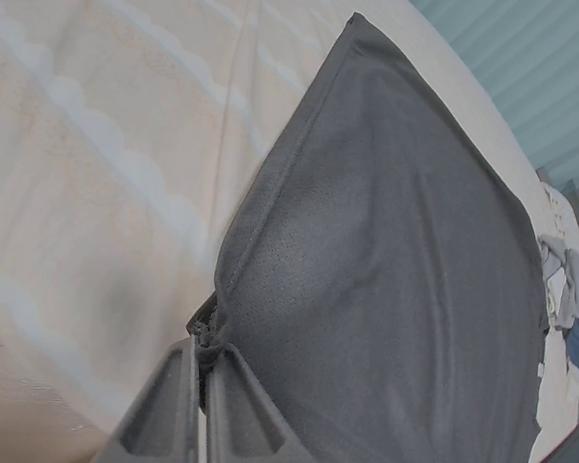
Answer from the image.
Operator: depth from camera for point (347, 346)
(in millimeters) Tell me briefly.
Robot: From the viewpoint of this photo, point (347, 346) is 153 mm away.
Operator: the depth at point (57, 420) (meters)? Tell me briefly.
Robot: The depth of point (57, 420) is 0.327 m.
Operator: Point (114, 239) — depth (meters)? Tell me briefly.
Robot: Point (114, 239) has a depth from the camera of 0.097 m.
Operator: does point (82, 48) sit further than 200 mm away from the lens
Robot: no
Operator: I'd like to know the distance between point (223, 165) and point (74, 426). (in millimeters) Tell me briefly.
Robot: Taking depth into account, point (223, 165) and point (74, 426) are 536 mm apart.
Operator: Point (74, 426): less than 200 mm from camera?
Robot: no
